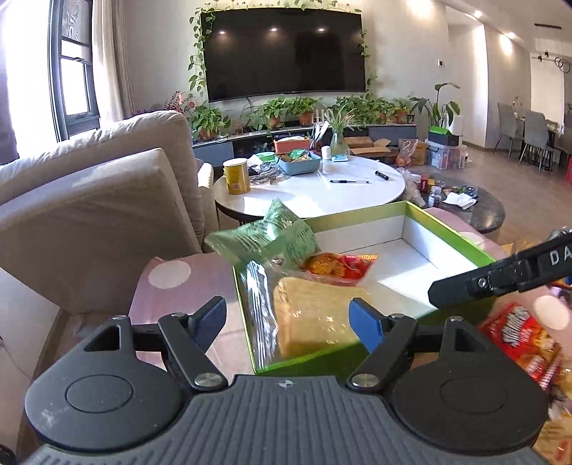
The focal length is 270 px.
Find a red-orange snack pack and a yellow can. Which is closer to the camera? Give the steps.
Red-orange snack pack: at (336, 267), depth ≈ 28.9 cm
Yellow can: at (236, 175), depth ≈ 91.9 cm
Depths: 28.9 < 91.9
Closer to the camera: red-orange snack pack
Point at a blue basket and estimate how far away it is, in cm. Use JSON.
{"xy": [299, 166], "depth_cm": 105.4}
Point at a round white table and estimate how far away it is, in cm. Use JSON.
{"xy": [322, 190], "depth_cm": 90.8}
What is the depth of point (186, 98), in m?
2.050
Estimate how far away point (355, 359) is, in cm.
18.8
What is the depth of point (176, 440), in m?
0.038
